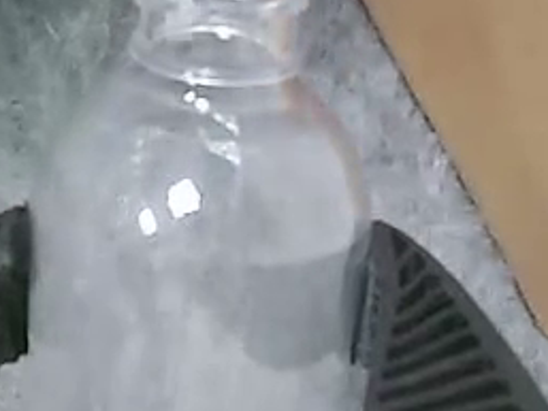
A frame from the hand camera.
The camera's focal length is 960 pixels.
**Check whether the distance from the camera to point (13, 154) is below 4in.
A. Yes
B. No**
B.

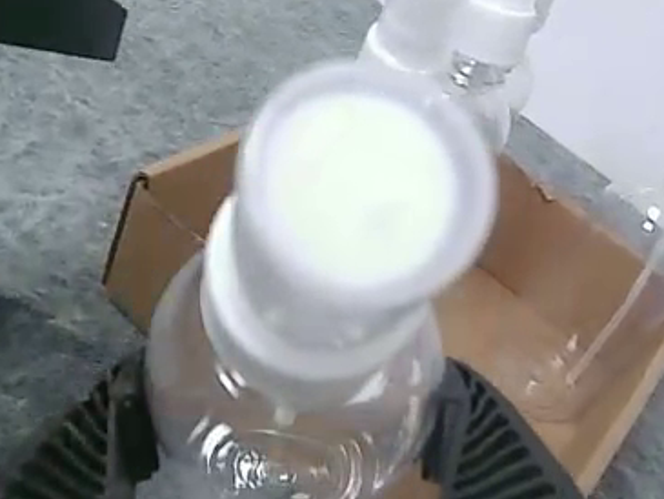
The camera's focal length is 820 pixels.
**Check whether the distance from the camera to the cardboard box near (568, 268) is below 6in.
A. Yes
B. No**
B.

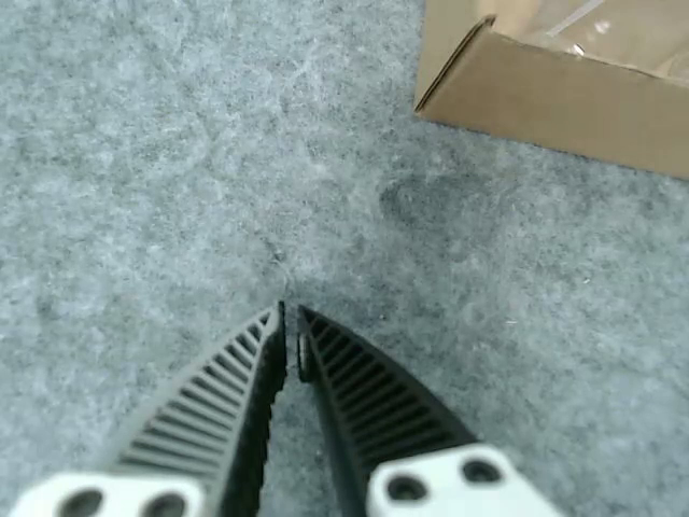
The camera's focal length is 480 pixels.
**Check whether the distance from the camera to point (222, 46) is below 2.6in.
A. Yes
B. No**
B.

